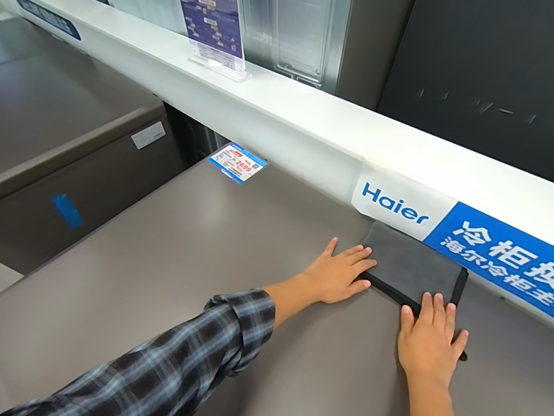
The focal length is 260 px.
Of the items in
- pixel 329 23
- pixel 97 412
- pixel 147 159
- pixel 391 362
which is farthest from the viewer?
pixel 147 159

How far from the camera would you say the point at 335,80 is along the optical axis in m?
0.645

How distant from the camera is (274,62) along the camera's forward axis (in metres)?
0.727

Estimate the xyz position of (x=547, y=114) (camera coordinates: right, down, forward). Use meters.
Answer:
(0.720, -0.248, 0.681)

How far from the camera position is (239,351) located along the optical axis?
308 mm

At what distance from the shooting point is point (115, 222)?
0.601 metres

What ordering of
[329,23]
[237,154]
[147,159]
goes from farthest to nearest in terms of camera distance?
[147,159]
[237,154]
[329,23]

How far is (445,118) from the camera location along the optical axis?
0.823 metres

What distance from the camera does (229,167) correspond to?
2.317 ft

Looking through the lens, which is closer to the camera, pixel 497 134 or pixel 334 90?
pixel 334 90

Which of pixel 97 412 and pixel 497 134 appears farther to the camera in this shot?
pixel 497 134

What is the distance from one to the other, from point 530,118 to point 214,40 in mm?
877

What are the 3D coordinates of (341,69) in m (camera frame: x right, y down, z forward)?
(0.157, -0.338, 0.622)

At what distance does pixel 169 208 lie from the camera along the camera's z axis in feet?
2.346

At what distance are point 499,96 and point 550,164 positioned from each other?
9.09 inches

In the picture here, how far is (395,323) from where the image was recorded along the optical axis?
0.445m

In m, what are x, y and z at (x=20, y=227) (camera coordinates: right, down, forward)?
(-0.807, 0.062, 0.804)

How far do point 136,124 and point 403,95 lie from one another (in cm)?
92.3

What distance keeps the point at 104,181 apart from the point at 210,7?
2.181ft

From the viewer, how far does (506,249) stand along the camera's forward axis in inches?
16.15

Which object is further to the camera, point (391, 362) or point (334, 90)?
point (334, 90)

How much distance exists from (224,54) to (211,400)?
2.463ft

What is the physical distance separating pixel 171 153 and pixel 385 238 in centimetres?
92.5
